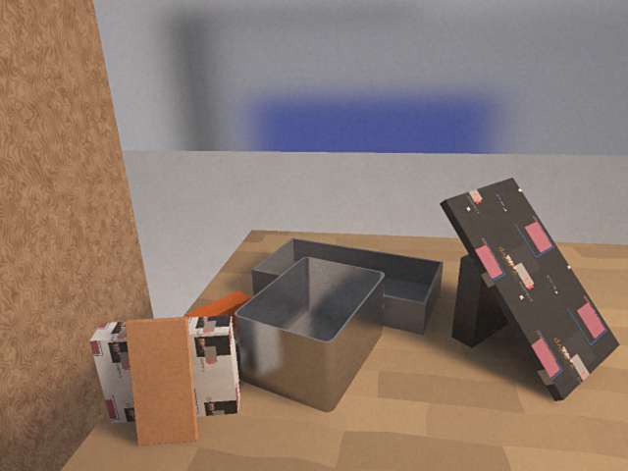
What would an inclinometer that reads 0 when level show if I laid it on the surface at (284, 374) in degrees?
roughly 90°
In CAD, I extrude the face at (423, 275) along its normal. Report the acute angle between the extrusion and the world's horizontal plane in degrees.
roughly 0°
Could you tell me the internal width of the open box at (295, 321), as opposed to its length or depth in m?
roughly 0.12 m
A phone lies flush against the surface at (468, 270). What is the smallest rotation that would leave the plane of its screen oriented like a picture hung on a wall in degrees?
roughly 0°
